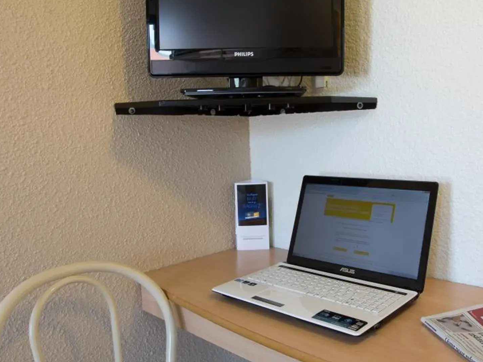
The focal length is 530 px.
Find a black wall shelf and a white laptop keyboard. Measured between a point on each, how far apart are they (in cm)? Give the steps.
Black wall shelf: at (246, 107), depth ≈ 111.4 cm
White laptop keyboard: at (326, 288), depth ≈ 114.7 cm
Offset across the image ≈ 42.9 cm
Depth offset = 114.7 - 111.4 = 3.3 cm
Straight-line distance = sqrt(offset across the image^2 + depth offset^2) = sqrt(42.9^2 + 3.3^2) = 43.0 cm
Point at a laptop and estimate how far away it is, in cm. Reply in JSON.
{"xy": [349, 254], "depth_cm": 123.5}
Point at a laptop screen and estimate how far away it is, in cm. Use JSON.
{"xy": [365, 227], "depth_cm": 123.2}
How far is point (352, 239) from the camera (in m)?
1.24
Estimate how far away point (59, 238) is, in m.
1.17
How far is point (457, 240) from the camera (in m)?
1.19
